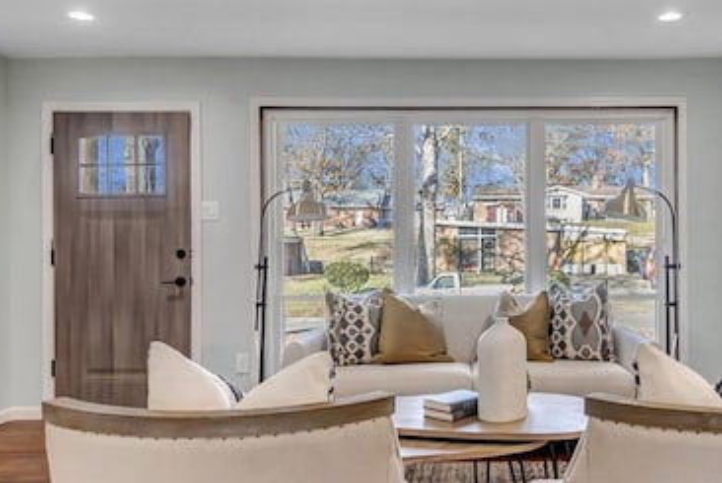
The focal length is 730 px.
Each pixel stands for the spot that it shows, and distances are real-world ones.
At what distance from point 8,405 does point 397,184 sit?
2.96 meters

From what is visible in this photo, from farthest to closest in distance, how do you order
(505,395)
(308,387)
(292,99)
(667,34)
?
1. (292,99)
2. (667,34)
3. (505,395)
4. (308,387)

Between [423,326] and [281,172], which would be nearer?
[423,326]

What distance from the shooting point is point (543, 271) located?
189 inches

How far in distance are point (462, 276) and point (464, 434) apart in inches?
102

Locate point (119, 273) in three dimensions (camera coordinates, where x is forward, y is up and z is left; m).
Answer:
(4.99, -0.22, 1.56)

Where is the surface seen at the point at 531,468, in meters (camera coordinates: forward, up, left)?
(3.71, -1.21, -0.90)

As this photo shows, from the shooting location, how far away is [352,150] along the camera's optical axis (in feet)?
16.3

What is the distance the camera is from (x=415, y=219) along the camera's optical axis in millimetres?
4884

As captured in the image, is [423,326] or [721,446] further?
[423,326]

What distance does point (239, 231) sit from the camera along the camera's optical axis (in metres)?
4.94

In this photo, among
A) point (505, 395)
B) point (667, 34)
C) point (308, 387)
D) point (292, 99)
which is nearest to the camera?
point (308, 387)

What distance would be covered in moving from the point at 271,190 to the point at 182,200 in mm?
573

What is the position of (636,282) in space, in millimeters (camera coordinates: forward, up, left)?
(4744, -278, -1868)

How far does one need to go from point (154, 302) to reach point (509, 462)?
2614 millimetres

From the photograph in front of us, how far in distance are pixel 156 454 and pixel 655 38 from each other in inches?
156

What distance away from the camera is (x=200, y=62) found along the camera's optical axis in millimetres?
5012

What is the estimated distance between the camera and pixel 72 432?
4.44ft

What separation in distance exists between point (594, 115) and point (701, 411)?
390 cm

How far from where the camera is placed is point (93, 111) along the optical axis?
5.08 metres

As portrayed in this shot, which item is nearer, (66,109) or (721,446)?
(721,446)

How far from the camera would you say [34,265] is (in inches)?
201

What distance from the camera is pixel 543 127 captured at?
4.82m
